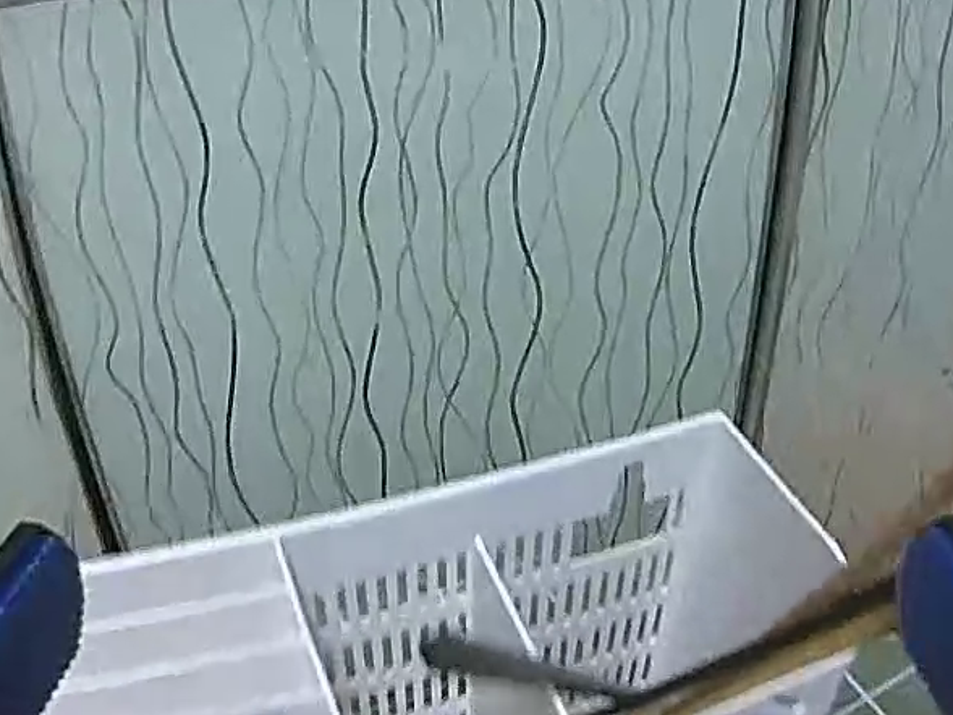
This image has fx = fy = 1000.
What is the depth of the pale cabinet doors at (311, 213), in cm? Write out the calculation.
Actual size ≈ 44.2 cm
Edge pixels: (43, 278), (777, 103)
Size in pixels = √((777 − 43)² + (278 − 103)²) = 755 px
Distance = focal length × actual size / size in pixels = 1000 × 44.2 / 755 = 58.5 cm
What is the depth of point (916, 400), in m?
0.707
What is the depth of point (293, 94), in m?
0.516
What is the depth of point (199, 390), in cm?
59.2
